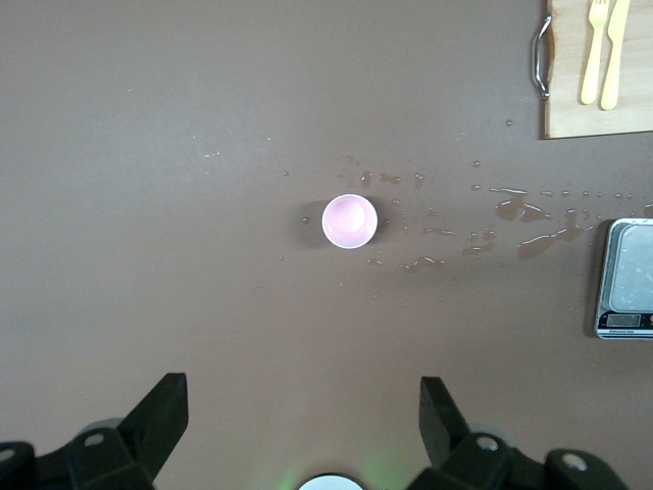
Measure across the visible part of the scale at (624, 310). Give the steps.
True span: about 20.2 cm
Opposite edges: (624, 218), (624, 338)
Span in the image = 338 - 218 = 120 px
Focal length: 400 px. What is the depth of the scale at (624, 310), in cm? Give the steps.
Distance from the camera = focal length * true span / span in the image = 400 * 20.2 / 120 = 67.3 cm
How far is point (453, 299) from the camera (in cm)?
66.6
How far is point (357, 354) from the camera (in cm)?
68.5
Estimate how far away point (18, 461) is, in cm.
9.5
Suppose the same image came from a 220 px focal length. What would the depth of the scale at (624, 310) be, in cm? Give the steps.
Distance from the camera = focal length * true span / span in the image = 220 * 20.2 / 120 = 37.0 cm
